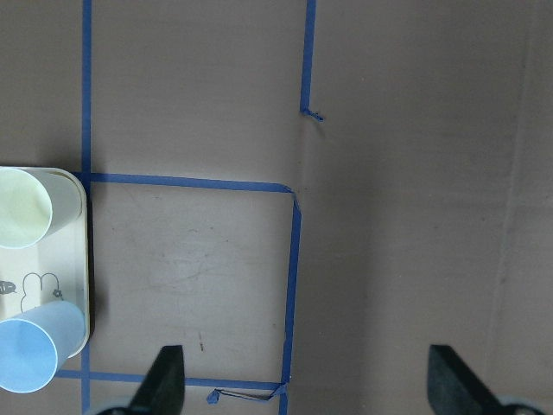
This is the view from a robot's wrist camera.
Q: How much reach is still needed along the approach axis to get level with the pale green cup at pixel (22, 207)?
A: About 11.7 inches, forward only.
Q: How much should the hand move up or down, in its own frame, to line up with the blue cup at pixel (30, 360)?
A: You'd move 5.3 inches down.
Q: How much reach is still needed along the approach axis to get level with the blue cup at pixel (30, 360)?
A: About 10.2 inches, forward only.
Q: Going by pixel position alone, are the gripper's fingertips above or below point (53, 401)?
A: The gripper's fingertips appear above point (53, 401) in the shot.
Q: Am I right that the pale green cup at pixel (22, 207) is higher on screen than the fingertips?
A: Yes.
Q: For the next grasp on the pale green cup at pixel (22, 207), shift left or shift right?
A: That's left.
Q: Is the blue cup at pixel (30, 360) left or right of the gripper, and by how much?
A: Looks like 11.1 inches to the left.
